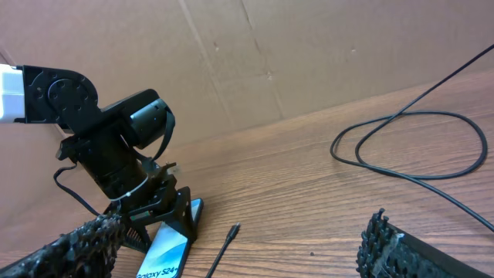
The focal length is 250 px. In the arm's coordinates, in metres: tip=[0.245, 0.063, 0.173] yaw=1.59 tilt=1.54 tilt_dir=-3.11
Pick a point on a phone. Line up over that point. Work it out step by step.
Phone: pixel (164, 252)
Where the gripper would land: below the picture
Offset right in the picture ≈ -0.203 m
Offset up in the picture ≈ 0.183 m
Picture right, in the arm's axes = (cos(yaw), sin(yaw)) = (cos(1.59), sin(1.59)) = (-0.019, 1.000)
Picture up, in the arm's axes = (-sin(yaw), cos(yaw)) = (-1.000, -0.019)
Move = offset right * picture right + offset up * picture up = -0.203 * (-0.019, 1.000) + 0.183 * (-1.000, -0.019) = (-0.179, -0.206) m
Goal = tip + move = (0.245, 0.063) + (-0.179, -0.206) = (0.066, -0.143) m
Length of the move = sqrt((-0.179)^2 + (-0.206)^2) = 0.273 m
Already lined up (within 0.02 m)? 0.273 >= 0.02, so no
